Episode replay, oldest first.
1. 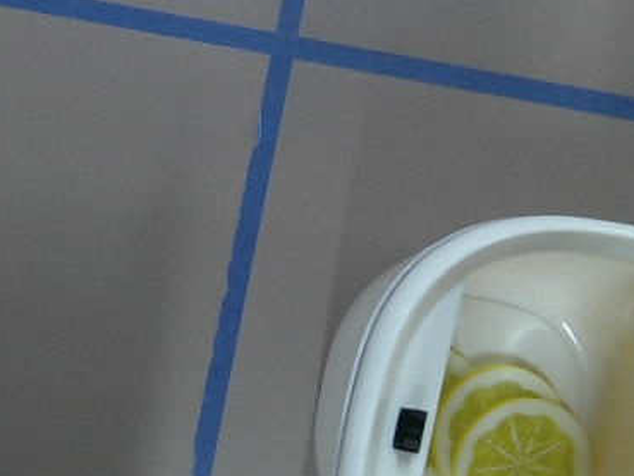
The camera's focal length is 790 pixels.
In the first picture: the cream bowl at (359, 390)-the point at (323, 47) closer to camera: The cream bowl at (359, 390)
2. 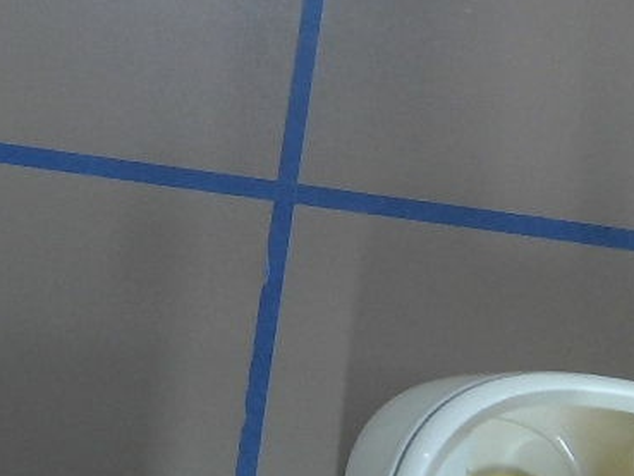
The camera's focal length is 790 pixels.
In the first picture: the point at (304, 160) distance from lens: 35 cm
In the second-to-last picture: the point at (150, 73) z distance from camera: 35 cm
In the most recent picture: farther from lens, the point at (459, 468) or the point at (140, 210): The point at (140, 210)
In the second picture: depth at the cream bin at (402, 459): 25 cm
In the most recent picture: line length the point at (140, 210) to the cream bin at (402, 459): 19 cm
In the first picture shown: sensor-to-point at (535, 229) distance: 22 cm
